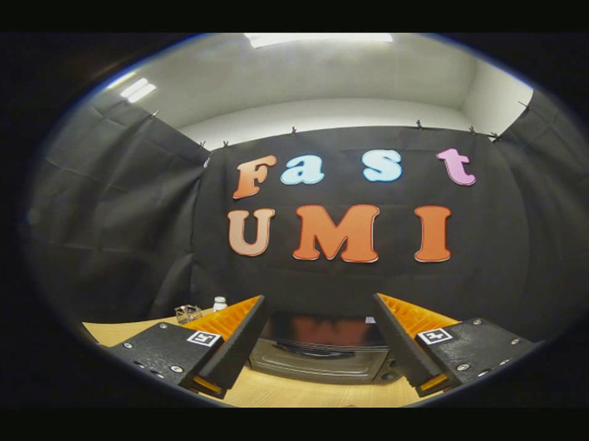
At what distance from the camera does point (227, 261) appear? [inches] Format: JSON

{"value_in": 40.4}

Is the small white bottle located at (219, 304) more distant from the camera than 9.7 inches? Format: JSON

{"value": true}

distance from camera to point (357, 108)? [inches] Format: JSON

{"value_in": 61.1}

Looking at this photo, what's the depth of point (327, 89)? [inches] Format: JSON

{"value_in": 63.6}

